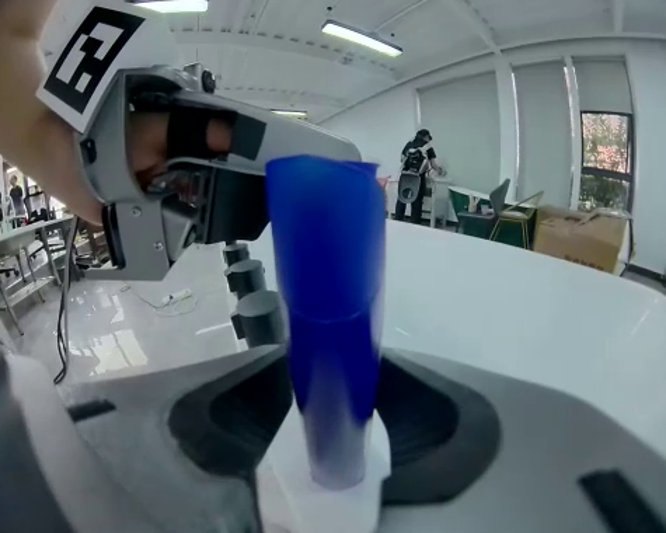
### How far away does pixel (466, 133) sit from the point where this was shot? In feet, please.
8.4 ft

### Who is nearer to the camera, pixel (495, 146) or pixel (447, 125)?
Pixel (495, 146)

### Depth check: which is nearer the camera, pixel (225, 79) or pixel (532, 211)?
Pixel (532, 211)

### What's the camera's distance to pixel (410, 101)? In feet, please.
9.9 ft

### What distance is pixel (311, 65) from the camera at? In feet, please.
8.3 ft

